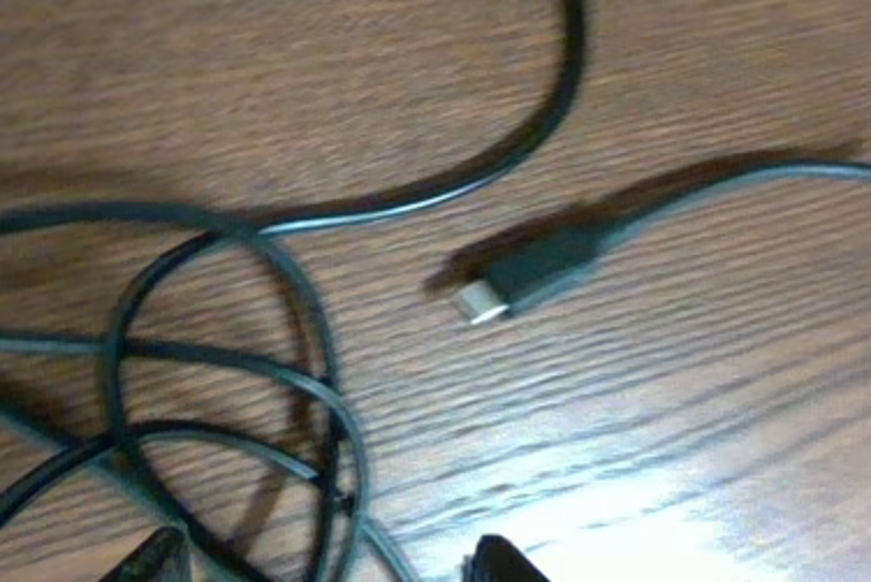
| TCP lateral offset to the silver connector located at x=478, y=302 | Right: 2.7 cm. |
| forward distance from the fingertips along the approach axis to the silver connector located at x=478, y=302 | 6.2 cm. |
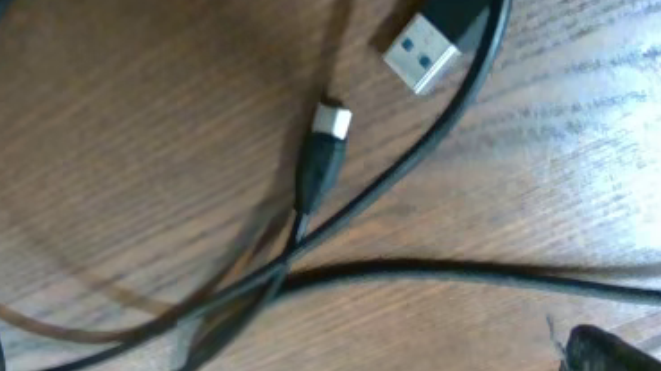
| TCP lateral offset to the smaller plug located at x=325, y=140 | Right: 0.9 cm. |
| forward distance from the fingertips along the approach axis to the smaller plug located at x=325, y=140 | 5.6 cm. |
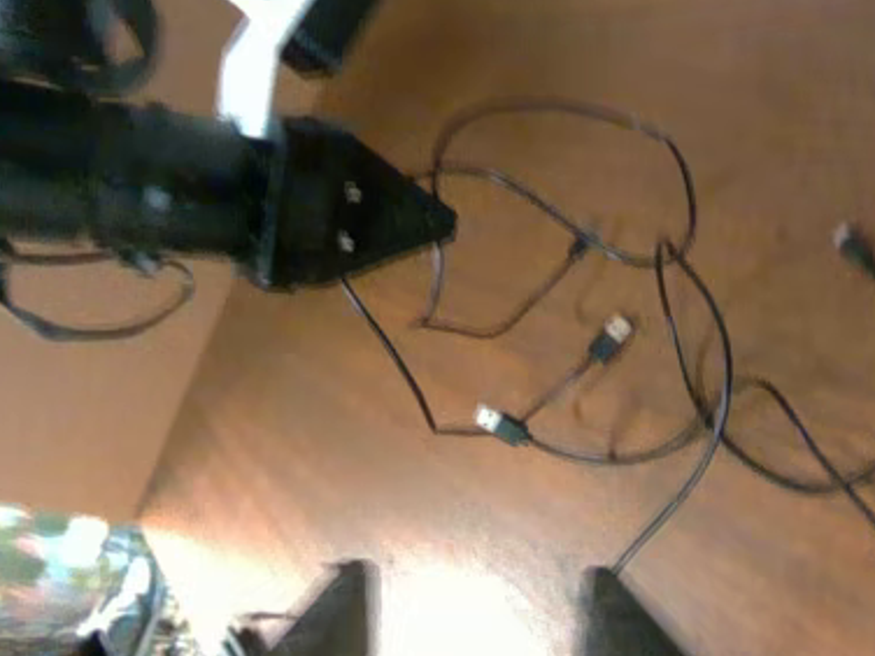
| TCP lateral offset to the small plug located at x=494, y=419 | Right: 0.4 cm. |
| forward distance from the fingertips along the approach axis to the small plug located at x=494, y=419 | 37.0 cm. |
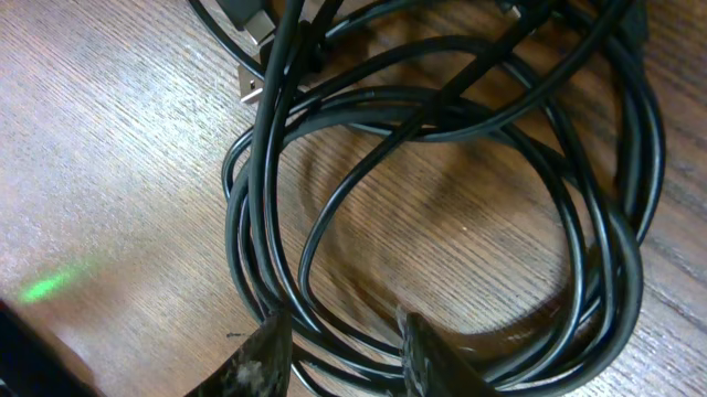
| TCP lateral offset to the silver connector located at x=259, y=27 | Left: 2.7 cm. |
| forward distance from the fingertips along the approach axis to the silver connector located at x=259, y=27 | 4.4 cm. |
